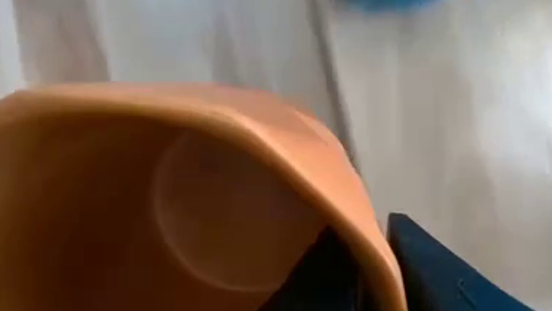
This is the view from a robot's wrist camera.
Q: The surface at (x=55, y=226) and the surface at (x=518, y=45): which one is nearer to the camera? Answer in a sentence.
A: Weighing the surface at (x=55, y=226) against the surface at (x=518, y=45) for camera distance, the nearer is the surface at (x=55, y=226).
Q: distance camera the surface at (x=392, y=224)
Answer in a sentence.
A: The surface at (x=392, y=224) is at a depth of 9.8 cm.
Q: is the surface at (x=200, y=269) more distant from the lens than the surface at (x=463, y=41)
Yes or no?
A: no
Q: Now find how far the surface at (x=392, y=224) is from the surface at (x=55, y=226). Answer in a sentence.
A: The segment joining the surface at (x=55, y=226) and the surface at (x=392, y=224) has a length of 8.1 cm.
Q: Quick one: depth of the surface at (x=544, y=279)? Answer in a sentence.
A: The estimated depth of the surface at (x=544, y=279) from the camera is 24.0 cm.
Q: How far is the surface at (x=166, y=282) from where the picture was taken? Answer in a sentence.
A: Measured from the camera, the surface at (x=166, y=282) is 14.1 cm away.
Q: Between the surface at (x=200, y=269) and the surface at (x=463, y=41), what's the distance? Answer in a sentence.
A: The surface at (x=463, y=41) lies at a distance from the surface at (x=200, y=269) of about 19.1 cm.
